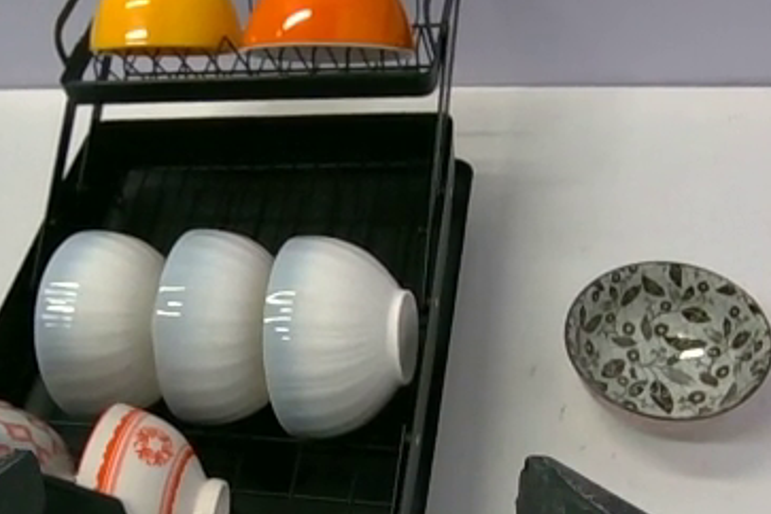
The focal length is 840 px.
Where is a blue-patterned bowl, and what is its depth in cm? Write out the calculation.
Position in the image: (665, 340)
Opposite edges: (669, 262), (669, 419)
Apparent size = 419 - 262 = 157 px
Physical size: about 10.1 cm
Distance = focal length * physical size / apparent size = 840 * 10.1 / 157 = 54.0 cm
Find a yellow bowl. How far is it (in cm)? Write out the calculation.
Position in the image: (162, 7)
Opposite edges: (100, 5), (232, 5)
Apparent size = 232 - 100 = 132 px
Physical size: about 9.2 cm
Distance = focal length * physical size / apparent size = 840 * 9.2 / 132 = 58.5 cm
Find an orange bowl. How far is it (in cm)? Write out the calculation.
Position in the image: (332, 3)
Opposite edges: (258, 2), (403, 4)
Apparent size = sqrt((403 - 258)^2 + (4 - 2)^2) = 145 px
Physical size: about 9.5 cm
Distance = focal length * physical size / apparent size = 840 * 9.5 / 145 = 55.0 cm
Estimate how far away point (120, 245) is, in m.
0.500
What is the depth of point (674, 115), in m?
0.676
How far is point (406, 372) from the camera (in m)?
0.473
